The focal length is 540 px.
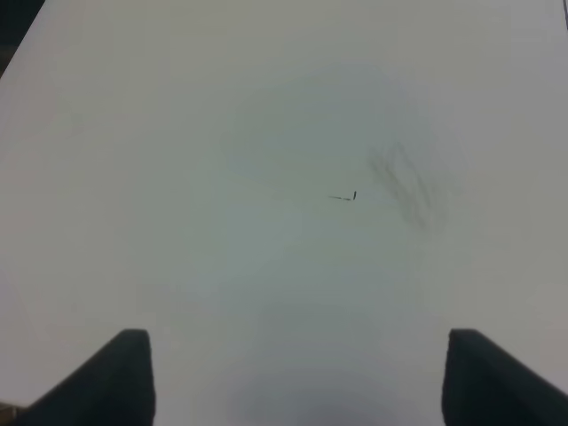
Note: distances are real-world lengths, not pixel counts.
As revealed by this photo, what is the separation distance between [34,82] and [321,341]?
1.043ft

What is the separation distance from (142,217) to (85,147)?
0.080m

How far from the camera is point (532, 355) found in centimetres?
35.0

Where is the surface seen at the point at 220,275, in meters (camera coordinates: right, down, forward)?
(-0.043, 0.045, 0.374)

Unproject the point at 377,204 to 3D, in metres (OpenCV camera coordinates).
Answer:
(0.070, -0.004, 0.401)

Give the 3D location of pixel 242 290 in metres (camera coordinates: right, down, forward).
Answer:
(-0.028, 0.055, 0.369)

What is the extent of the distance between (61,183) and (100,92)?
0.088 m

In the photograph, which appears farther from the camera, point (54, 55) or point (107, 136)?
point (54, 55)

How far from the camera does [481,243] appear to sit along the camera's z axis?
386 mm

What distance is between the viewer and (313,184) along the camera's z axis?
409 mm

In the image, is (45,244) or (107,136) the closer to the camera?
(45,244)

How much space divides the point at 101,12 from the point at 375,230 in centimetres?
31.6

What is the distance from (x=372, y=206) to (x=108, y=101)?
23.0cm

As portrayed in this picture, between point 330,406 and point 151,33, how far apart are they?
344 millimetres

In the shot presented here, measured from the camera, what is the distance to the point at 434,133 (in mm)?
430

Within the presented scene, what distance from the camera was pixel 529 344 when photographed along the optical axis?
0.353m

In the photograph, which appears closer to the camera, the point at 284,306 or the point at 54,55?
the point at 284,306

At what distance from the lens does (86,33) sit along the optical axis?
47.9 centimetres

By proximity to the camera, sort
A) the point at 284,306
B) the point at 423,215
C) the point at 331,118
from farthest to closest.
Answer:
the point at 331,118, the point at 423,215, the point at 284,306

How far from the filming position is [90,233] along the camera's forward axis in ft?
1.276

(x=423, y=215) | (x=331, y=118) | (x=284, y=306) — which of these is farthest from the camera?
(x=331, y=118)

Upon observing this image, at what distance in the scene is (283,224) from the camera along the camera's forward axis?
0.393m

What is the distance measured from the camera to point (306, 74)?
458 mm
